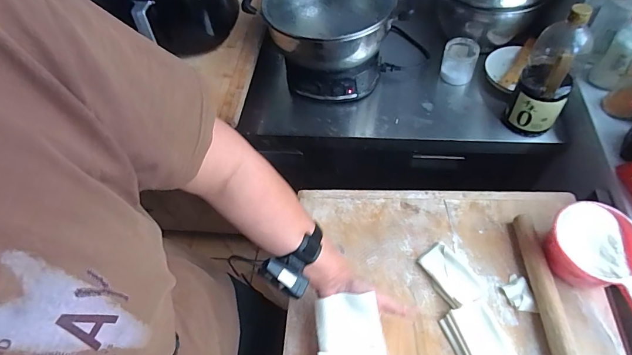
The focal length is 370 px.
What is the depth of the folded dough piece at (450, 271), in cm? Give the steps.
Endpoints: (432, 246), (476, 301)
Actual size ≈ 12.6 cm
Size in pixels = √((476 − 432)² + (301 − 246)²) = 70 px
Depth = focal length × actual size / size in pixels = 370 × 12.6 / 70 = 66.6 cm
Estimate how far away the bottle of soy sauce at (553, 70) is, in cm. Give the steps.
Endpoints: (579, 3), (523, 135)
Actual size ≈ 30.2 cm
Size in pixels = √((579 − 523)² + (135 − 3)²) = 143 px
Depth = focal length × actual size / size in pixels = 370 × 30.2 / 143 = 78.1 cm
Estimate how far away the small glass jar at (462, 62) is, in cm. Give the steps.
Endpoints: (459, 37), (459, 87)
Actual size ≈ 13.0 cm
Size in pixels = 87 − 37 = 50 px
Depth = focal length × actual size / size in pixels = 370 × 13.0 / 50 = 96.2 cm
